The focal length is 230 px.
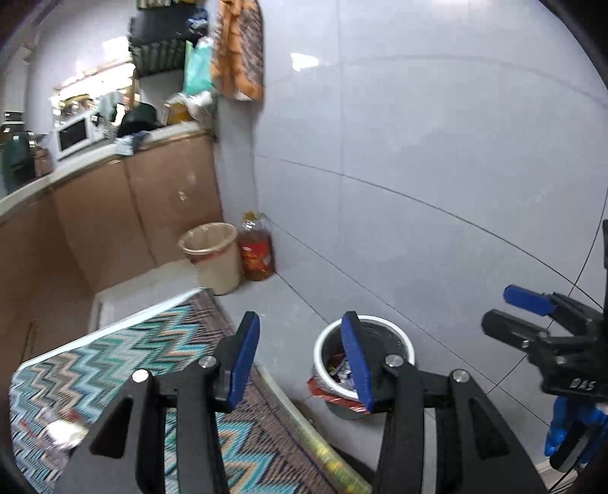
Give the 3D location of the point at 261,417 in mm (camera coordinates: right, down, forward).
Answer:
(-46, 190, 223)

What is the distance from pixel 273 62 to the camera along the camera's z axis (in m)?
0.616

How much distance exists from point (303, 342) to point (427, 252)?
597mm

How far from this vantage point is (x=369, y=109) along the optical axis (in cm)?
42.6

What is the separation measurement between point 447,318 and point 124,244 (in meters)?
1.382

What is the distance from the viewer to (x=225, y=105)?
2.681 ft

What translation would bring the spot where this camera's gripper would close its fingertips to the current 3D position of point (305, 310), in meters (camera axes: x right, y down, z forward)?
(0.019, 0.207, 0.876)

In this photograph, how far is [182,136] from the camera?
0.919 metres

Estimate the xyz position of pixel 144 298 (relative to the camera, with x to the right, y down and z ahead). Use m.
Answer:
(-0.851, 0.235, 1.048)

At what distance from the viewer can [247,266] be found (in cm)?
114.0

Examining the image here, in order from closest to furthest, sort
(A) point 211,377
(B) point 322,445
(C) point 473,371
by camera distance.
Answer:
(A) point 211,377 < (B) point 322,445 < (C) point 473,371

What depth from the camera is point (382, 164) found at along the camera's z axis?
463 mm

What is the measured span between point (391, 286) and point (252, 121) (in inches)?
34.56

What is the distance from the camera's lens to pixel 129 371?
0.834 ft

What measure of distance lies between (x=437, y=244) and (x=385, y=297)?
0.234 m

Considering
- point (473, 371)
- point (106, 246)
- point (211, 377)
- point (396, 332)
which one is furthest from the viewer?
point (106, 246)

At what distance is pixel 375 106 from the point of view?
0.412 metres

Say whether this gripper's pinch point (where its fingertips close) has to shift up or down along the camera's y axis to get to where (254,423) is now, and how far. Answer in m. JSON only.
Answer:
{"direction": "down", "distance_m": 0.160}

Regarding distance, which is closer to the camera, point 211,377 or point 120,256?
point 211,377

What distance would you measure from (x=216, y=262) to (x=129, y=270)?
1.950 feet

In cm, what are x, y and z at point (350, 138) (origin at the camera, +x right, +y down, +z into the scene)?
(12.1, -28.5, 51.0)

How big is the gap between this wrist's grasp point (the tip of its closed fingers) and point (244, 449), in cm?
19.9

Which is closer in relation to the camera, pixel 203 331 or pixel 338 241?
pixel 203 331

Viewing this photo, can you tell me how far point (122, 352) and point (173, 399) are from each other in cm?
34.8

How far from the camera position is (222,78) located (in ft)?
2.250

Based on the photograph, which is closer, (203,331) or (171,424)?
(171,424)

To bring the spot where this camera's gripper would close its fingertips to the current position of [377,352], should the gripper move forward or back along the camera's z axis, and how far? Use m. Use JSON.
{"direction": "back", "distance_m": 0.046}
